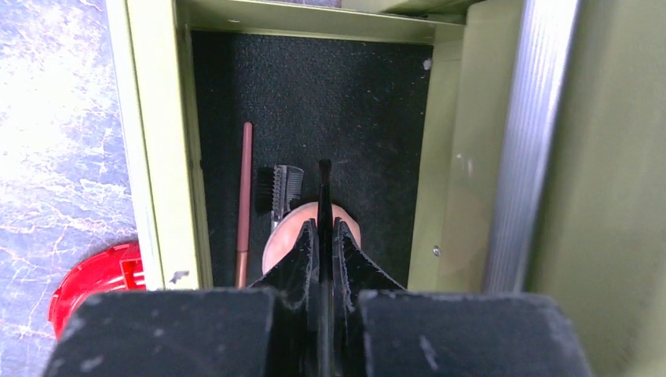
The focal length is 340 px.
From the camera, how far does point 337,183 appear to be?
19.1 centimetres

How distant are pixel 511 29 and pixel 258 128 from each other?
0.376ft

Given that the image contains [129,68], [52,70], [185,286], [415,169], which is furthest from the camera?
[415,169]

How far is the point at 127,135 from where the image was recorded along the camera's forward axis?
0.336ft

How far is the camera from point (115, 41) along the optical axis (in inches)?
3.71

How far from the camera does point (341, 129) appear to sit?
182mm

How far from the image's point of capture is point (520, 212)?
0.280 ft

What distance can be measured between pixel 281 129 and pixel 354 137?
40 millimetres

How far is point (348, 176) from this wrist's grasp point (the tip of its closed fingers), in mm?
50

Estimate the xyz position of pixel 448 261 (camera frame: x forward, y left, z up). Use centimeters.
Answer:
(14.5, -5.0, -3.1)

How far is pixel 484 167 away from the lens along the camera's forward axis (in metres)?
0.117

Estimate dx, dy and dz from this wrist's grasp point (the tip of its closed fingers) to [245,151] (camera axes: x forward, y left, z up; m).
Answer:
(0.019, 0.041, 0.036)

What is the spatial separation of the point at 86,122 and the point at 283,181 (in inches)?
3.91

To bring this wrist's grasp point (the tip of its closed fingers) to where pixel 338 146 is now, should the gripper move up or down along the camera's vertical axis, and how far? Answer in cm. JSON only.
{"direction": "up", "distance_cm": 4.0}

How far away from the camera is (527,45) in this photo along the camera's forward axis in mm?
80

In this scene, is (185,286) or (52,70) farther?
(52,70)

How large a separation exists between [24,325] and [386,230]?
207mm

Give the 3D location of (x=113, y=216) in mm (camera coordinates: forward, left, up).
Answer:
(180, 116, -14)

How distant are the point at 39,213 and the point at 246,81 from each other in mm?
123

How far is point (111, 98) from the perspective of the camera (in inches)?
6.45

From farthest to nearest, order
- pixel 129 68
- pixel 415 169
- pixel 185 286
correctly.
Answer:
pixel 415 169
pixel 185 286
pixel 129 68

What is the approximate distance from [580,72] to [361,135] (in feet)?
0.409

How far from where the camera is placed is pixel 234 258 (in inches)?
7.31

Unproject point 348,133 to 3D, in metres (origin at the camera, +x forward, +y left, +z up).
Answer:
(0.184, -0.009, 0.030)

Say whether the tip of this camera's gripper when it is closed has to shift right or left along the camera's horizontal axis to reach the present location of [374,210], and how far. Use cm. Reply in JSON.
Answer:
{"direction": "right", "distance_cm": 2.7}

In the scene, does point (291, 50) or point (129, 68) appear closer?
point (129, 68)

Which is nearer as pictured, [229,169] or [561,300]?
[561,300]
